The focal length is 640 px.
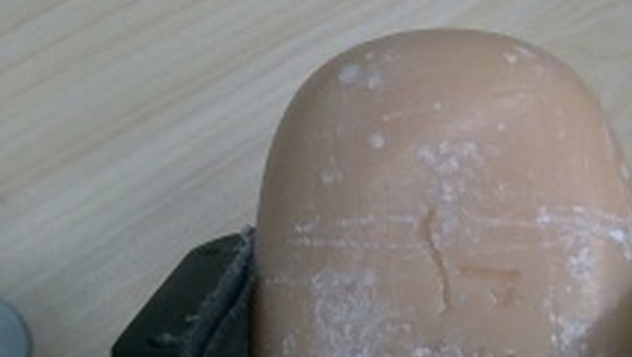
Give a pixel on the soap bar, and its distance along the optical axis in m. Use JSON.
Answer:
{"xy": [453, 328], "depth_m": 0.072}

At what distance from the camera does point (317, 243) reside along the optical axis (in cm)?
7.9

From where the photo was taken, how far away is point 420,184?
0.078m

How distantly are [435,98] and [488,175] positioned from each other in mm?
12

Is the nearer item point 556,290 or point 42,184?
point 556,290

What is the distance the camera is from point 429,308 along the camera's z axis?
7.3 centimetres

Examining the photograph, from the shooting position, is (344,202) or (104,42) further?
(104,42)

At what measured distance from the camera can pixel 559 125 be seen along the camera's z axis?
8.1 cm

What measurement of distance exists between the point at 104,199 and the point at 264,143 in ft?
0.170

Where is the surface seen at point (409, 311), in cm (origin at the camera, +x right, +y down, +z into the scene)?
(1.1, 1.6, 7.3)

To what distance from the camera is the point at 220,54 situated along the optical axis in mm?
226

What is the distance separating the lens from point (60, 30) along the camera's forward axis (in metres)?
0.222

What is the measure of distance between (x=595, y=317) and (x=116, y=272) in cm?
15.1

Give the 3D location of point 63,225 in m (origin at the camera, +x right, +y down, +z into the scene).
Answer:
(-0.073, 0.014, 0.196)

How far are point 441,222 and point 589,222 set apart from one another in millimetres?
19

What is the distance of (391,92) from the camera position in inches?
3.31

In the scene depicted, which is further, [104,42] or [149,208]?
[104,42]

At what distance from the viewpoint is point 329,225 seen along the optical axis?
0.260 feet
